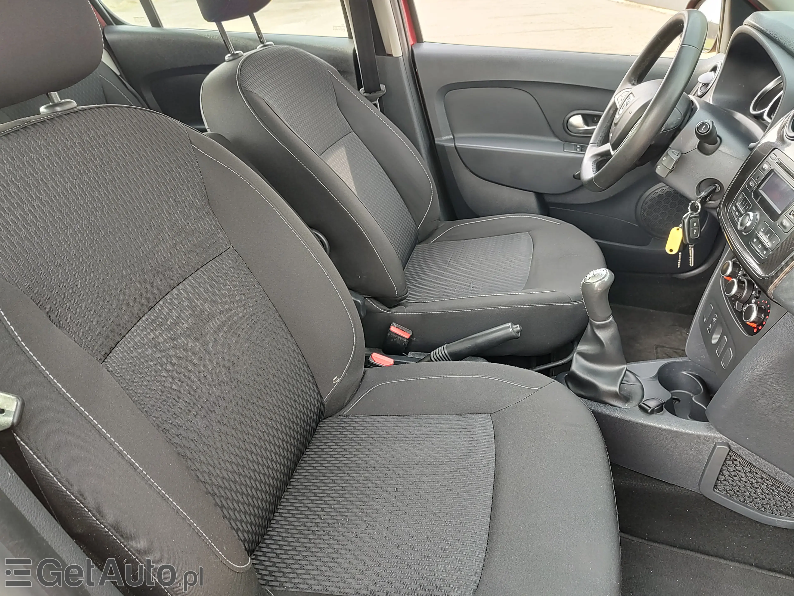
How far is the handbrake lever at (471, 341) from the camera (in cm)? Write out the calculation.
Endpoints: (420, 361), (521, 327)
True span ≈ 21.7 cm
Span in the image = √((521 - 420)² + (361 - 327)²) = 107 px
Focal length ≈ 530 px
Depth = focal length · true span / span in the image = 530 · 21.7 / 107 = 107.5 cm
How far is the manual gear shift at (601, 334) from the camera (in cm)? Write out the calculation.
Endpoints: (593, 269), (630, 407)
True span ≈ 26.3 cm
Span in the image = √((630 - 593)² + (407 - 269)²) = 143 px
Depth = focal length · true span / span in the image = 530 · 26.3 / 143 = 97.5 cm
